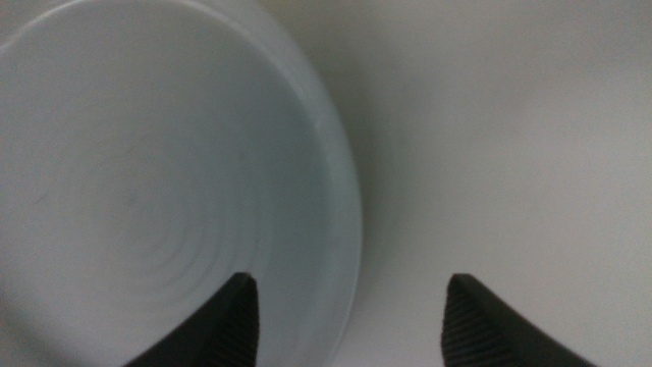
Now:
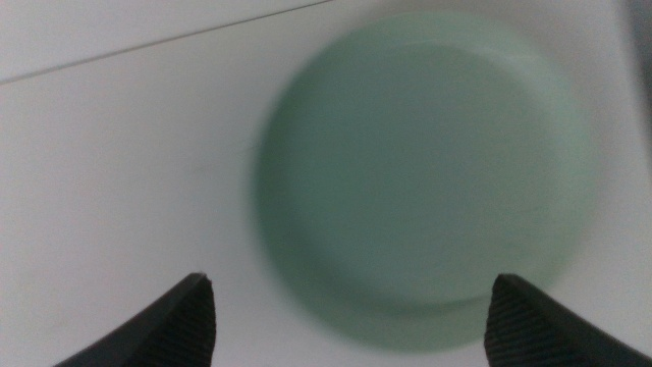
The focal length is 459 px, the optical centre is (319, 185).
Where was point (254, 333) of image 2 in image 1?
out of view
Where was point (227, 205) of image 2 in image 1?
out of view
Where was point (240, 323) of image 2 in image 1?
out of view
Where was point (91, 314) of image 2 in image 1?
out of view
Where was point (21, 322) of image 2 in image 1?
out of view
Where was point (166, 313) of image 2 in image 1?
on the gripper
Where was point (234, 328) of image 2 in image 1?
out of view
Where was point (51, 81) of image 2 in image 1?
out of view
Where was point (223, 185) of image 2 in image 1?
out of view
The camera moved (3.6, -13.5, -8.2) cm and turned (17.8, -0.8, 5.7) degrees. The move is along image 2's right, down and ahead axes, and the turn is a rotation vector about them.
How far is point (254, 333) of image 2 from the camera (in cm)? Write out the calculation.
In image 1: out of view, so can't triangulate
Depth: about 26.7 cm
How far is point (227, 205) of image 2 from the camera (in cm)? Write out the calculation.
In image 1: out of view, so can't triangulate
Depth: about 28.1 cm
